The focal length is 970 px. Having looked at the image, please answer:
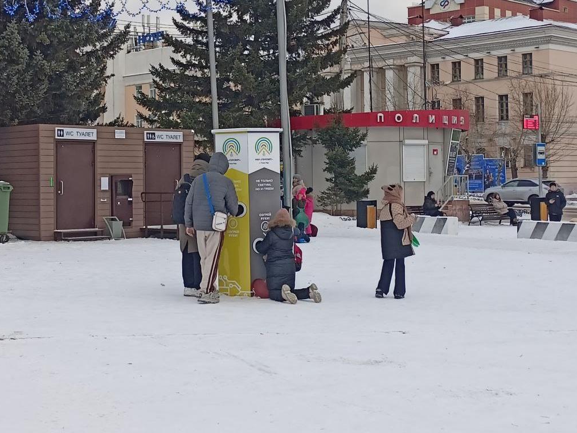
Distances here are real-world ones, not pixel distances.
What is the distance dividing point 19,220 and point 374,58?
184 ft

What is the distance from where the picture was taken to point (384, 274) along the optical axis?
12.6 metres

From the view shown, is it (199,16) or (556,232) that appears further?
(199,16)

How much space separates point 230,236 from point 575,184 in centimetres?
5842

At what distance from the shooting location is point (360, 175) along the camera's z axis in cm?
3373

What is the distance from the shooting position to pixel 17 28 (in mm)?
23196

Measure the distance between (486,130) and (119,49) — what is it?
44.4 m

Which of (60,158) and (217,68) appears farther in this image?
(217,68)

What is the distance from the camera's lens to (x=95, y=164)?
2191 cm

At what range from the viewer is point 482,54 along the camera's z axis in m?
72.3

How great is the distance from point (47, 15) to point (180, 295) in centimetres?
1365

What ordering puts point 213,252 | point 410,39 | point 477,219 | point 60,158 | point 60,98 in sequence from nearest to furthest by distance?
point 213,252, point 60,158, point 60,98, point 477,219, point 410,39

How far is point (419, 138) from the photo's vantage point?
34.5m

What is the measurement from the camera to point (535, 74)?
68.1 m

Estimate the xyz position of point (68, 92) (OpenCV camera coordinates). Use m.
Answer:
(-5.67, -3.20, 24.86)

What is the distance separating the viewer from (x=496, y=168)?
2315 inches

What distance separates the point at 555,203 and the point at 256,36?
1415 centimetres

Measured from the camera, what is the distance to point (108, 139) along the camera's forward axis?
22.2 meters

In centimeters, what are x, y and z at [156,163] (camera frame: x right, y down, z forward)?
(-319, -129, 2334)

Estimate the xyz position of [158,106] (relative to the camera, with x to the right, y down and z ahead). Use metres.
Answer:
(-4.94, -4.18, 36.63)

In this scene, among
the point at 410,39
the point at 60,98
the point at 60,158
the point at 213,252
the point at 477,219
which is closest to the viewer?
the point at 213,252

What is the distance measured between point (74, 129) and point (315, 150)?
15183mm

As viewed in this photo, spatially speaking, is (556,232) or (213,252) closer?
(213,252)
